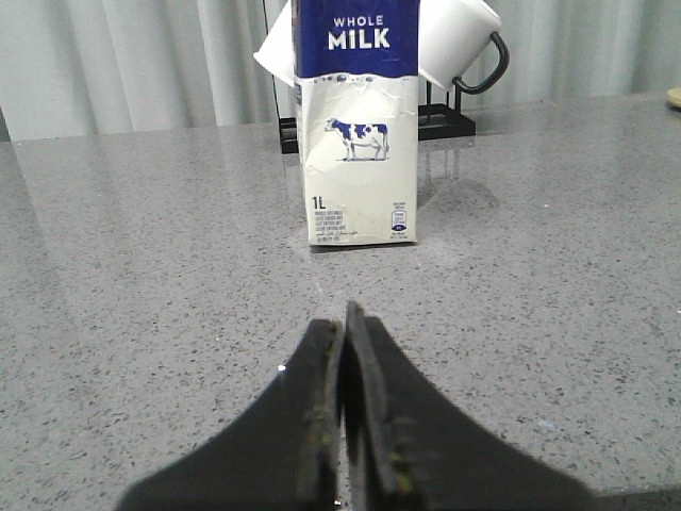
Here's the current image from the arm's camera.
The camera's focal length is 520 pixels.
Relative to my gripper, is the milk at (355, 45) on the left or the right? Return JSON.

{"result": "right"}

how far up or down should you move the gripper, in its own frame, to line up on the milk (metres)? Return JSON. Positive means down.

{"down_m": -0.067}

